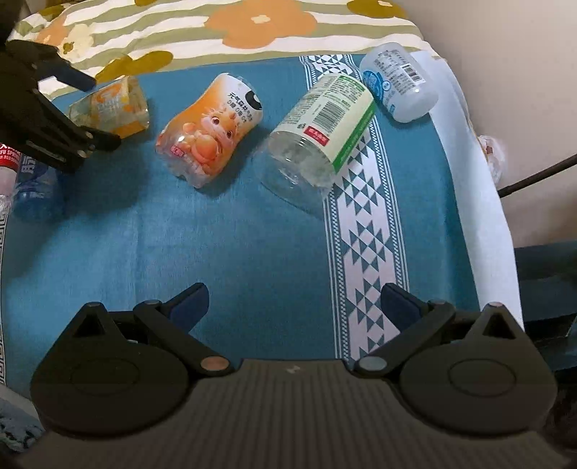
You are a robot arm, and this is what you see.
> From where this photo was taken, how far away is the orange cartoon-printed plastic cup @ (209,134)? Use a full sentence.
The orange cartoon-printed plastic cup @ (209,134) has a depth from the camera of 18.0 cm.
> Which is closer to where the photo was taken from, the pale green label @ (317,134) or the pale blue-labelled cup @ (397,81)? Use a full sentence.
Measured from the camera, the closer of the pale green label @ (317,134) and the pale blue-labelled cup @ (397,81) is the pale green label.
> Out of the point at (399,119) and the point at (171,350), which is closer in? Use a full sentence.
For the point at (399,119) versus the point at (171,350), closer to the camera is the point at (171,350).
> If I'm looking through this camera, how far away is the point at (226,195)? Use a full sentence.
From the viewpoint of this photo, the point at (226,195) is 22.4 cm away.
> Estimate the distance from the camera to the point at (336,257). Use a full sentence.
In this image, the depth of the point at (336,257) is roughly 21.6 cm.
